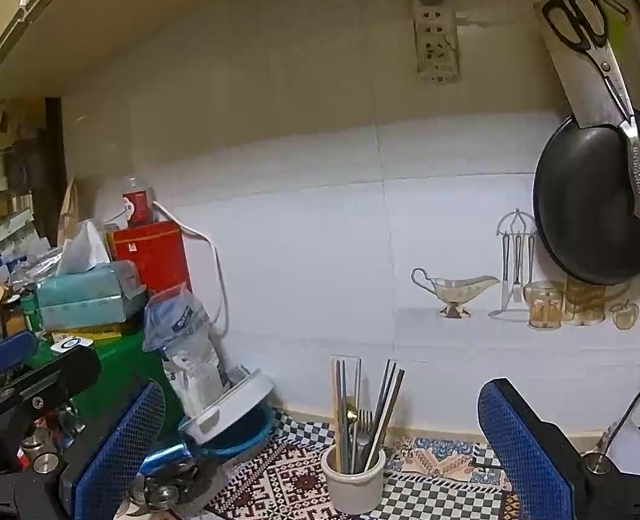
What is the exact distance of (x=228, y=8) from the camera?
1.881ft

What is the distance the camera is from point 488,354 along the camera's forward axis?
54.0 cm

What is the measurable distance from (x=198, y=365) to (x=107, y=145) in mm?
584

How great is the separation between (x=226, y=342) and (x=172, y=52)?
2.020ft

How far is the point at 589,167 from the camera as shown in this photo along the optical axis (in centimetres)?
35.4

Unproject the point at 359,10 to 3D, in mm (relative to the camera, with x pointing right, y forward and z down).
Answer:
(60, 489, -384)

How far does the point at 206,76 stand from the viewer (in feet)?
2.06

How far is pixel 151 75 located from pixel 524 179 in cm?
73.2

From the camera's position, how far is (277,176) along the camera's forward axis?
61.9 cm

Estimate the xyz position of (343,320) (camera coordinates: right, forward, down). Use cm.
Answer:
(3.9, 63.4, 10.1)

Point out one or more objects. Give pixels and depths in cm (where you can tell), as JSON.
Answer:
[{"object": "clear bag", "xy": [194, 334]}, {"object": "green box", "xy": [121, 363], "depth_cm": 56.0}]

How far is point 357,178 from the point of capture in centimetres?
56.4

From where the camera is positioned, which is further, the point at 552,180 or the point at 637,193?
the point at 552,180

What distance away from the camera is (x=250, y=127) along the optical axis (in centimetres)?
61.7

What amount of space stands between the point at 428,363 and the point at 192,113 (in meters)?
0.62

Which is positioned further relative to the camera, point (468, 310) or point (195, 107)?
point (195, 107)

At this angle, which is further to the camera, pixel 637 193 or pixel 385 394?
pixel 385 394

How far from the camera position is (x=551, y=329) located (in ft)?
1.60
